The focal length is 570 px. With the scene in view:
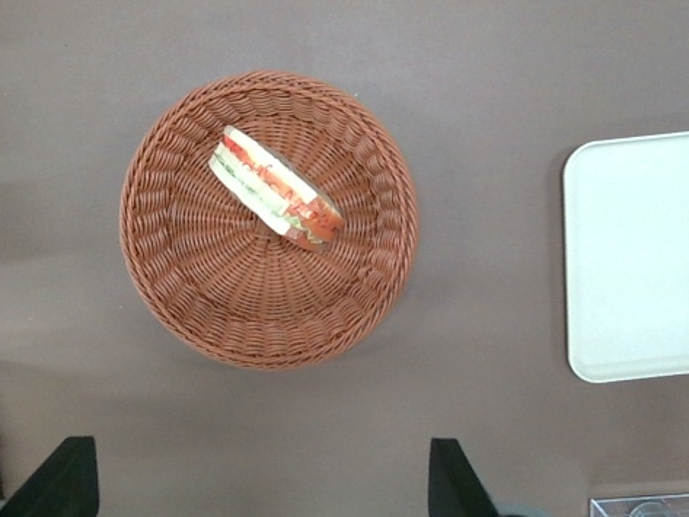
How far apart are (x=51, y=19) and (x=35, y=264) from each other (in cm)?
25.8

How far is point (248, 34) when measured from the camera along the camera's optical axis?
575 millimetres

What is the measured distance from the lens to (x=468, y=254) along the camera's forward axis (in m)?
0.624

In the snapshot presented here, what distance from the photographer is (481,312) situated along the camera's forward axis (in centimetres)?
63.5

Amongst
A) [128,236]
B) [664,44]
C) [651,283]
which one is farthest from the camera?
[651,283]

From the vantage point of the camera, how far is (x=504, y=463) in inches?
26.23

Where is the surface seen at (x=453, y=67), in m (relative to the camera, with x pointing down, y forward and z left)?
(-0.197, 0.592, -0.112)

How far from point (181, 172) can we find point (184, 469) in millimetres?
345

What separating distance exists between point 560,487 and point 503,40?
0.508 metres

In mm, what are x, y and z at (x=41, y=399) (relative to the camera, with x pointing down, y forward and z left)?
(163, 627, 350)

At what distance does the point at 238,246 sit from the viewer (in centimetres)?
59.7

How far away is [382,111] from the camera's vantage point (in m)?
0.595

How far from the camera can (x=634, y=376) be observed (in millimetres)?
654

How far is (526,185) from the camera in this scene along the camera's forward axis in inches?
24.22

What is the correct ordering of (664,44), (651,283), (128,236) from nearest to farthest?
(128,236)
(664,44)
(651,283)

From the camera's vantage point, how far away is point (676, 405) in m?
0.665

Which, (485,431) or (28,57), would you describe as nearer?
(28,57)

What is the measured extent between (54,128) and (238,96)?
20.9cm

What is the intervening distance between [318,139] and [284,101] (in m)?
0.054

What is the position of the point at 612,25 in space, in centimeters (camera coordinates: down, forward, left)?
(-23.7, 59.3, -27.2)

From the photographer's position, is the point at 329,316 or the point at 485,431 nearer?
the point at 329,316

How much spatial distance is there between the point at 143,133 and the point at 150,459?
373 millimetres
